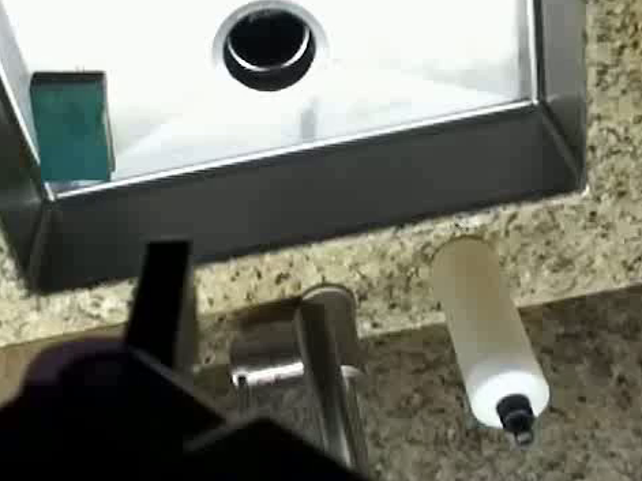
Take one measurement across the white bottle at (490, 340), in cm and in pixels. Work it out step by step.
Actual size ~ 6.1 cm
Edge pixels: (455, 352), (524, 330)
Size in the image = sqrt((524 - 455)**2 + (352 - 330)**2) = 72 px
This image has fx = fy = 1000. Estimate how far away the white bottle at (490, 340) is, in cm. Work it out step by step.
Distance = focal length * actual size / size in the image = 1000 * 6.1 / 72 = 84.7 cm
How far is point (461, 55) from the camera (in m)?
1.02
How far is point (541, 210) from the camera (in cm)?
93.4
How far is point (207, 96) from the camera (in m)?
1.03
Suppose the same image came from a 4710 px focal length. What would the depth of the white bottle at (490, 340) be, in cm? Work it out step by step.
Distance = focal length * actual size / size in the image = 4710 * 6.1 / 72 = 399.0 cm
